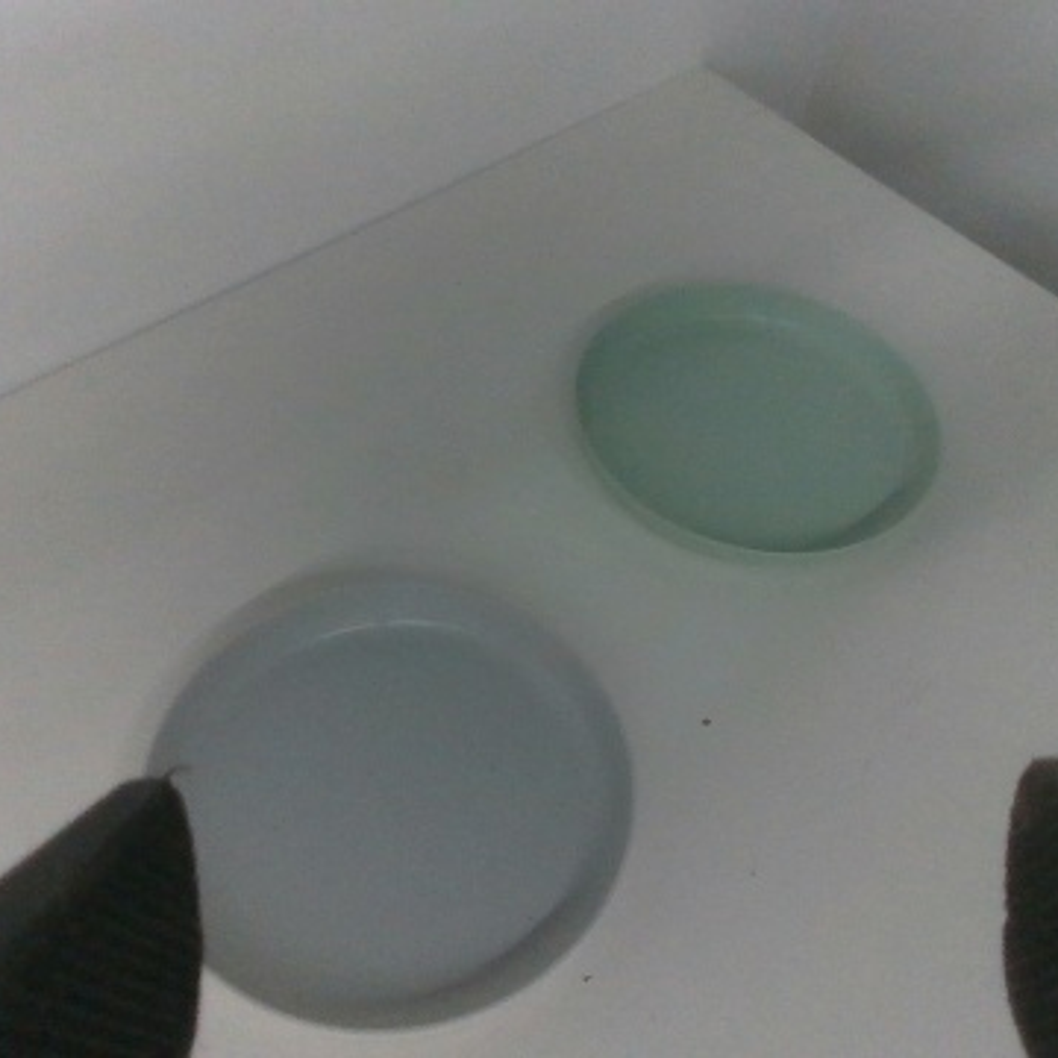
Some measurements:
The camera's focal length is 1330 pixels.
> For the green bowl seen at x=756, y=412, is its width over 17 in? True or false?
false
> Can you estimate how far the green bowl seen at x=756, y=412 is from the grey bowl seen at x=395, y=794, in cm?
about 28.5 cm
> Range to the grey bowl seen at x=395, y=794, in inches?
about 20.7 in
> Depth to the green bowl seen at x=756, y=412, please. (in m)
about 0.688 m
